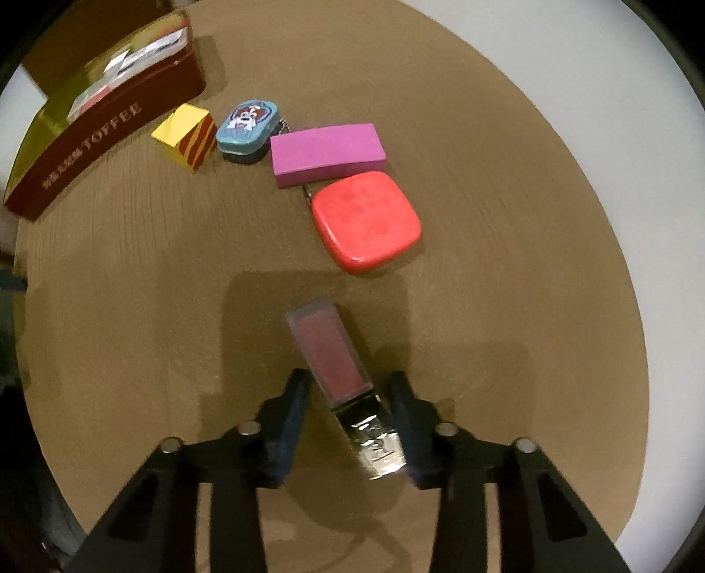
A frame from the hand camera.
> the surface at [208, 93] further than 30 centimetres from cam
No
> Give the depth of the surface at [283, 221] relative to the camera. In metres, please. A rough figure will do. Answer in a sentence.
The surface at [283, 221] appears at a camera distance of 0.14 metres.
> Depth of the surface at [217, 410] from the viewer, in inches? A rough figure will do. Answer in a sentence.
Seen from the camera, the surface at [217, 410] lies at a depth of 5 inches.
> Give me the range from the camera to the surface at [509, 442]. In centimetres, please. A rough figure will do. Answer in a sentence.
From the viewpoint of this photo, the surface at [509, 442] is 14 centimetres away.
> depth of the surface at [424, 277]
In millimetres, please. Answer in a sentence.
In this image, the depth of the surface at [424, 277] is roughly 144 millimetres.
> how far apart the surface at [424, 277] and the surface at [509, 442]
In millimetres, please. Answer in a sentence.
Going straight from the surface at [424, 277] to the surface at [509, 442] covers 119 millimetres.
